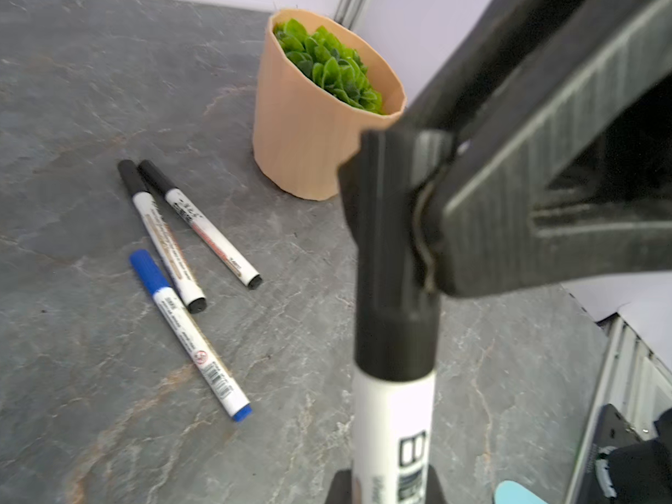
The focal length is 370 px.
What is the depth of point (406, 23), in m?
0.674
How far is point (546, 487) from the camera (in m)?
0.359
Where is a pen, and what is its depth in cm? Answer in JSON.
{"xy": [228, 390], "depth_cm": 24.8}
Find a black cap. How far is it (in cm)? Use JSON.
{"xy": [158, 181], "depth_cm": 30.7}
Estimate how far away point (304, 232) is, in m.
0.374
